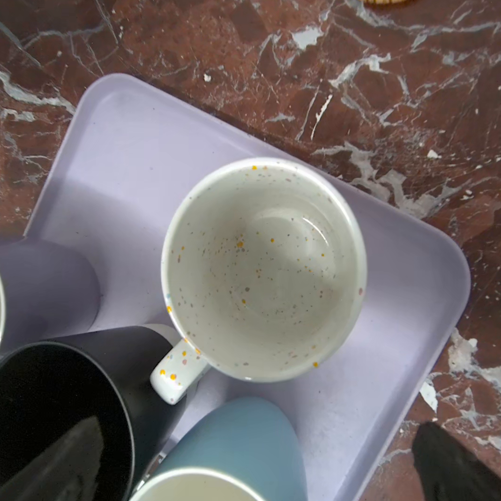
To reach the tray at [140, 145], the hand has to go left.
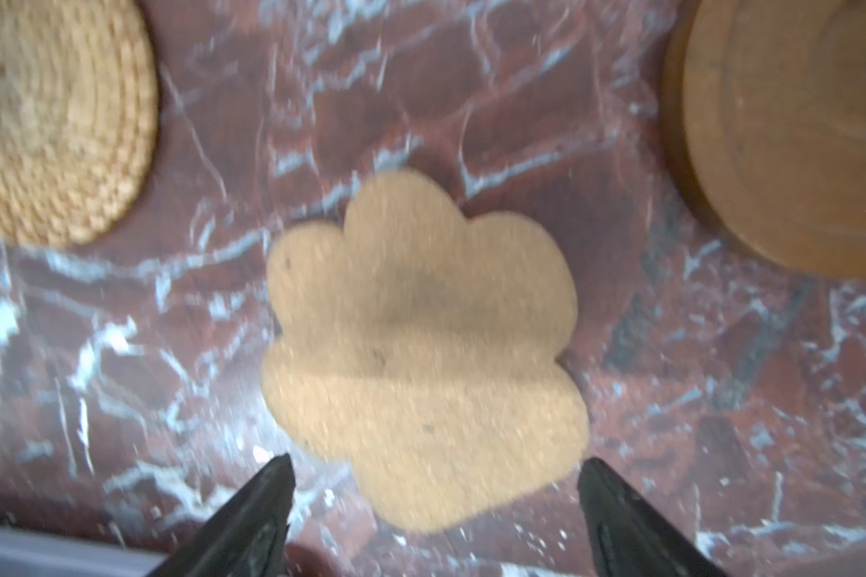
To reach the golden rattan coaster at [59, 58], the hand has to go left.
